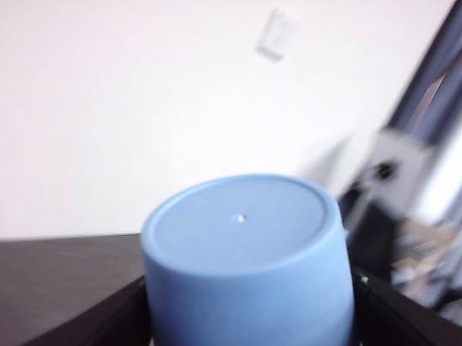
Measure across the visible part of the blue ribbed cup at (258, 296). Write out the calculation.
True size ≈ 5.5 cm
Edges: (151, 312), (351, 284)
Size in pixels = √((351 − 151)² + (312 − 284)²) = 202 px
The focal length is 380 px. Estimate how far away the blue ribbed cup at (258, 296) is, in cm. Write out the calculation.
Depth = focal length × true size ÷ size in pixels = 380 × 5.5 ÷ 202 = 10.3 cm
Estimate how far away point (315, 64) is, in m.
0.925
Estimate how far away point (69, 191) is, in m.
0.687
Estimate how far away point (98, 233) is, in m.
0.778
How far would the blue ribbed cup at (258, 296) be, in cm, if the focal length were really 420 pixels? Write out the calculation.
Depth = focal length × true size ÷ size in pixels = 420 × 5.5 ÷ 202 = 11.4 cm
